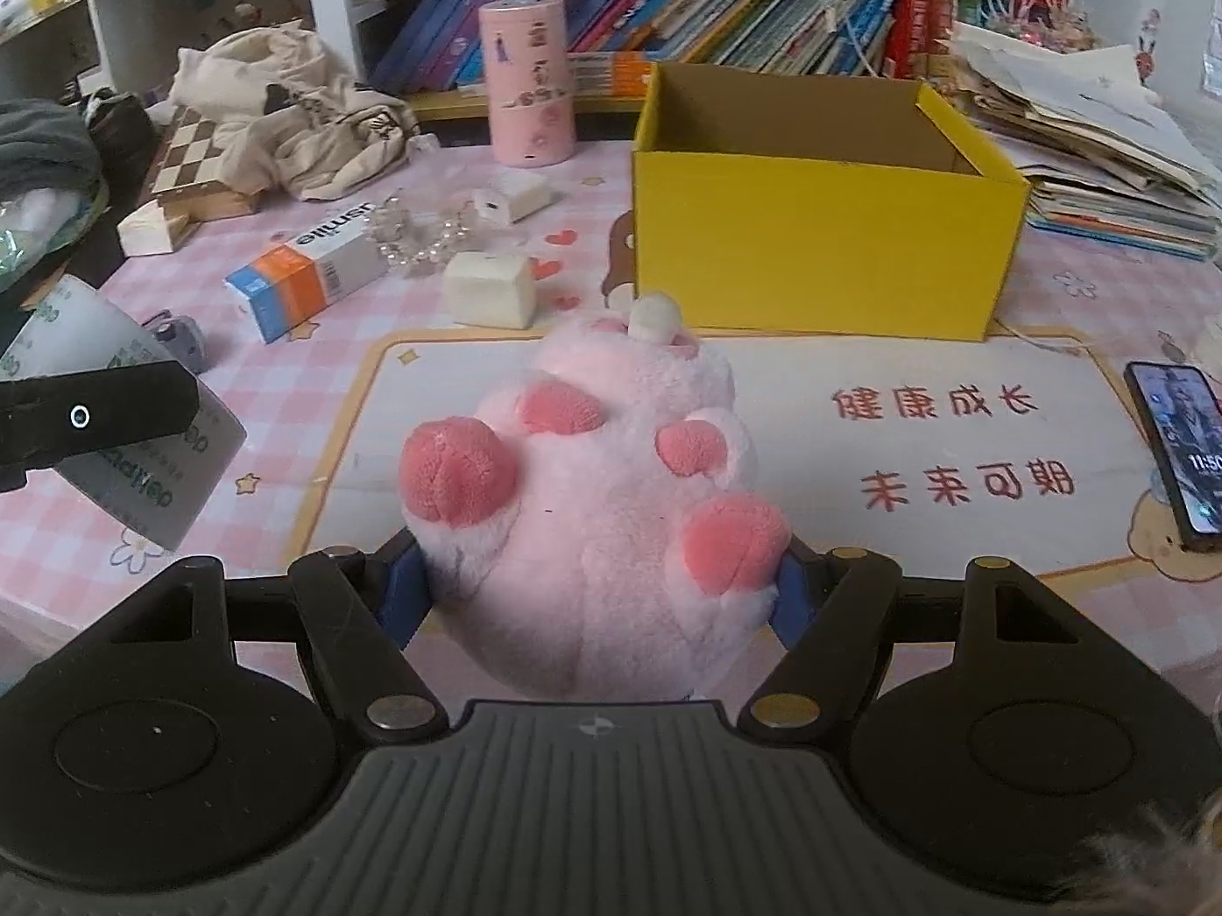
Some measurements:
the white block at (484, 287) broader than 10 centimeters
no

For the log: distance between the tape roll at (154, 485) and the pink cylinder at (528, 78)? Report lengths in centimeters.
My estimate is 52.2 centimeters.

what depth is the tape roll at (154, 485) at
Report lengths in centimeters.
Its depth is about 14.0 centimeters.

